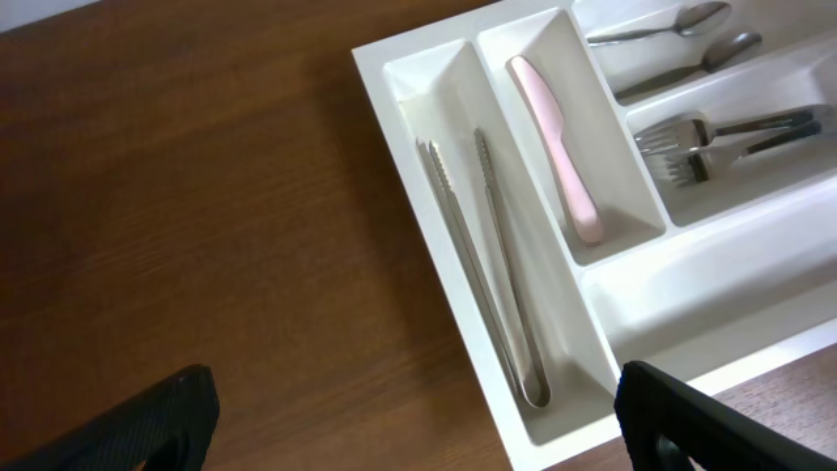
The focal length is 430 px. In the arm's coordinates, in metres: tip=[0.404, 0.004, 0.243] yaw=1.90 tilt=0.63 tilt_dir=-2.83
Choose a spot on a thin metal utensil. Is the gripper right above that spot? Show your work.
Thin metal utensil: pixel (515, 359)
Going straight down, the gripper lands at: (413, 331)
Gap right in the image ~ 0.082 m
Gap up in the image ~ -0.021 m
Image right, in the arm's axes = (cos(yaw), sin(yaw)) = (cos(1.90), sin(1.90)) = (-0.323, 0.946)
Image up, in the arm's axes = (-sin(yaw), cos(yaw)) = (-0.946, -0.323)
Move = gap right * image right + gap up * image up = 0.082 * (-0.323, 0.946) + (-0.021) * (-0.946, -0.323) = (-0.007, 0.084) m
Goal = tip + move = (0.404, 0.004) + (-0.007, 0.084) = (0.397, 0.088) m
Distance to move = sqrt((-0.007)**2 + 0.084**2) = 0.084 m
Lined up (within 0.02 m)? 0.084 >= 0.02, so no
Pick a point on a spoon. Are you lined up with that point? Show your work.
Spoon: pixel (693, 25)
Going straight down, the gripper lands at: (413, 331)
Gap right in the image ~ 0.253 m
Gap up in the image ~ 0.275 m
Image right, in the arm's axes = (cos(yaw), sin(yaw)) = (cos(1.90), sin(1.90)) = (-0.323, 0.946)
Image up, in the arm's axes = (-sin(yaw), cos(yaw)) = (-0.946, -0.323)
Move = gap right * image right + gap up * image up = 0.253 * (-0.323, 0.946) + 0.275 * (-0.946, -0.323) = (-0.342, 0.151) m
Goal = tip + move = (0.404, 0.004) + (-0.342, 0.151) = (0.062, 0.155) m
Distance to move = sqrt((-0.342)**2 + 0.151**2) = 0.374 m
Lined up (within 0.02 m)? 0.374 >= 0.02, so no
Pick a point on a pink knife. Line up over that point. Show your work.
Pink knife: pixel (542, 104)
Going straight down, the gripper lands at: (413, 331)
Gap right in the image ~ 0.110 m
Gap up in the image ~ 0.196 m
Image right, in the arm's axes = (cos(yaw), sin(yaw)) = (cos(1.90), sin(1.90)) = (-0.323, 0.946)
Image up, in the arm's axes = (-sin(yaw), cos(yaw)) = (-0.946, -0.323)
Move = gap right * image right + gap up * image up = 0.110 * (-0.323, 0.946) + 0.196 * (-0.946, -0.323) = (-0.221, 0.041) m
Goal = tip + move = (0.404, 0.004) + (-0.221, 0.041) = (0.183, 0.045) m
Distance to move = sqrt((-0.221)**2 + 0.041**2) = 0.225 m
Lined up before moving (within 0.02 m)? 0.225 >= 0.02, so no
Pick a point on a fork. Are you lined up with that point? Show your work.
Fork: pixel (687, 131)
Going straight down, the gripper lands at: (413, 331)
Gap right in the image ~ 0.235 m
Gap up in the image ~ 0.170 m
Image right, in the arm's axes = (cos(yaw), sin(yaw)) = (cos(1.90), sin(1.90)) = (-0.323, 0.946)
Image up, in the arm's axes = (-sin(yaw), cos(yaw)) = (-0.946, -0.323)
Move = gap right * image right + gap up * image up = 0.235 * (-0.323, 0.946) + 0.170 * (-0.946, -0.323) = (-0.237, 0.167) m
Goal = tip + move = (0.404, 0.004) + (-0.237, 0.167) = (0.167, 0.171) m
Distance to move = sqrt((-0.237)**2 + 0.167**2) = 0.290 m
Lined up (within 0.02 m)? 0.290 >= 0.02, so no
